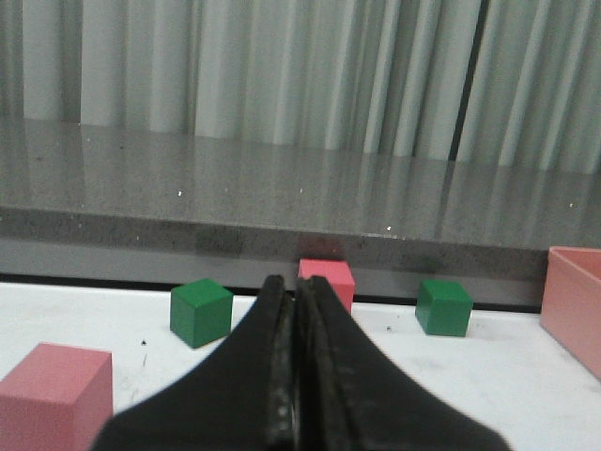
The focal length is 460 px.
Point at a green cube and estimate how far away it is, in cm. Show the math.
Position in the image: (201, 304)
Edges: (201, 280), (201, 345)
Apparent size = 345 - 280 = 65 px
Actual size ≈ 6.9 cm
Distance = focal length * actual size / apparent size = 460 * 6.9 / 65 = 48.8 cm
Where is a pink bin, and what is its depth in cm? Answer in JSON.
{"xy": [570, 315], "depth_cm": 54.4}
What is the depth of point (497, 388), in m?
0.470
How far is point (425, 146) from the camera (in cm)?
124.0
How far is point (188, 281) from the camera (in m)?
0.595
